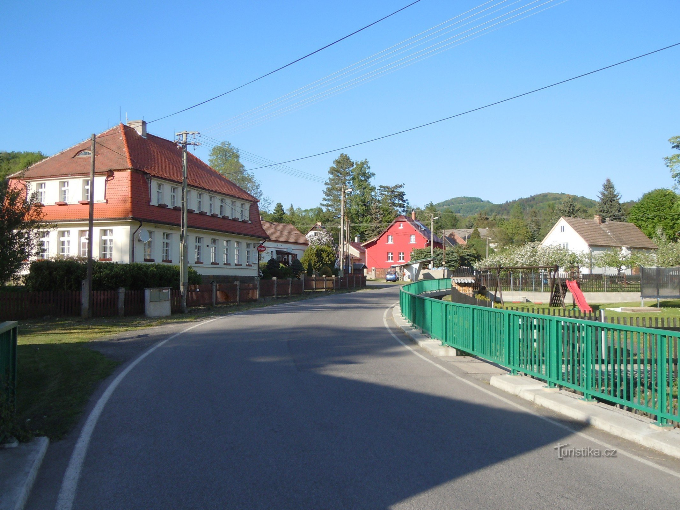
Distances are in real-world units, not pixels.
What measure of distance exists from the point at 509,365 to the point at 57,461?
704 centimetres

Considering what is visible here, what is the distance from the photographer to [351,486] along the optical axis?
15.0 feet

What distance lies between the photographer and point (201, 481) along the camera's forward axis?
4691 mm

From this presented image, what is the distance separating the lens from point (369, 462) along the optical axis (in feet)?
16.9

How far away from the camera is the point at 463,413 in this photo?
23.3 ft

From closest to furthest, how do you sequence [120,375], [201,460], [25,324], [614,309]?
[201,460], [120,375], [25,324], [614,309]

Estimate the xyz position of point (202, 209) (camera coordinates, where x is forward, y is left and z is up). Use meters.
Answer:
(37.44, 9.55, 3.17)

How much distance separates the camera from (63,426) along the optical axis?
21.2 feet

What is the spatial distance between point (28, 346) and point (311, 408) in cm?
975

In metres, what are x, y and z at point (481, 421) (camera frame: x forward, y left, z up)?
(6.76, -1.78, -2.10)

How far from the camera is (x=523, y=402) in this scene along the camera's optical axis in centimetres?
793

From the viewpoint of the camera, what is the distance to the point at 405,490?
4531mm

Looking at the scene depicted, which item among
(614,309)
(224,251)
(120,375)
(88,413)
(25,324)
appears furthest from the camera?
(224,251)

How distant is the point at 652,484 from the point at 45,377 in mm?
9276

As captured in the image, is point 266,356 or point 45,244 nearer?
point 266,356

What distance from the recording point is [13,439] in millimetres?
5488

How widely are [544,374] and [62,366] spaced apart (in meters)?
8.93

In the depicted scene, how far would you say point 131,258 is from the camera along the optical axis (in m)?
29.8

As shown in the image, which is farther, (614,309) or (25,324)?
(614,309)

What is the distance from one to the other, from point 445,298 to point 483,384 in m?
28.0

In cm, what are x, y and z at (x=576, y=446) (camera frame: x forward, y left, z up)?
(589, -259, -210)

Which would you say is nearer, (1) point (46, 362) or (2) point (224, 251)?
(1) point (46, 362)

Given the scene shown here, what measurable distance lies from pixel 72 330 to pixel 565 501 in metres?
17.1
